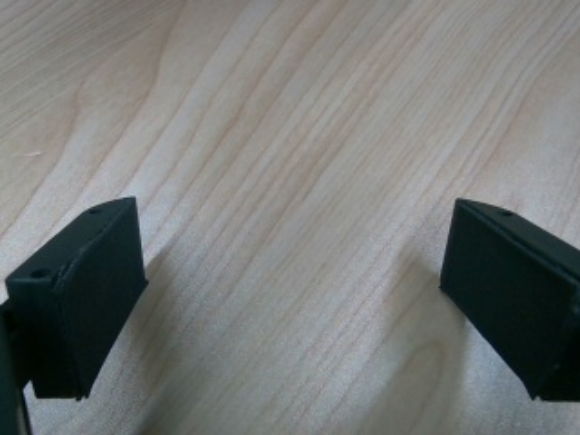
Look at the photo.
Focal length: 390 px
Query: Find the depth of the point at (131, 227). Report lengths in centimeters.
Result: About 8.3 cm.
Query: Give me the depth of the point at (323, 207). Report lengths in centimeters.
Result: About 11.3 cm.
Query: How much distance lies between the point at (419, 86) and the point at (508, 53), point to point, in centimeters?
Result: About 3.8 cm.
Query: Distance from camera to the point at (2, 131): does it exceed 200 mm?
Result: No.
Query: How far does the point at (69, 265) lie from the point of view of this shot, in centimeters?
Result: About 6.2 cm.
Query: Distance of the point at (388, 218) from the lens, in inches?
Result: About 4.4 in.
